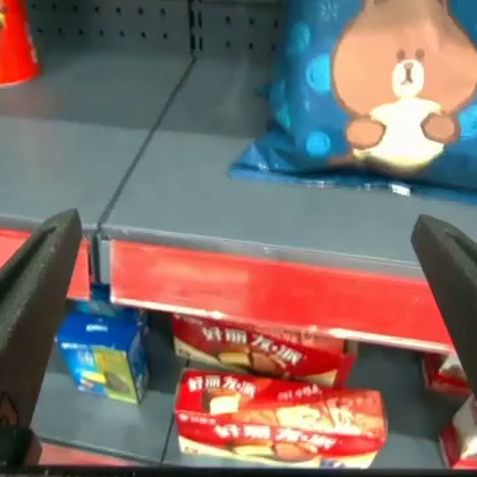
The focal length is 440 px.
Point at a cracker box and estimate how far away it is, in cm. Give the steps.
Pixel: (269, 422)
Edge pixels: (174, 410), (386, 435)
Span in the image = √((386 - 174)² + (435 - 410)²) = 213 px
Actual span ≈ 23.4 cm
Depth = focal length · actual span / span in the image = 440 · 23.4 / 213 = 48.3 cm
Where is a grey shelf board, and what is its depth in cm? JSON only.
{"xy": [184, 207], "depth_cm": 28.5}
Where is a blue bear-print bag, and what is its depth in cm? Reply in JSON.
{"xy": [402, 88], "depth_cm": 25.0}
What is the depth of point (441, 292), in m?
0.109
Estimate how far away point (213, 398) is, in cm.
49.8
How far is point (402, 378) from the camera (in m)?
0.623
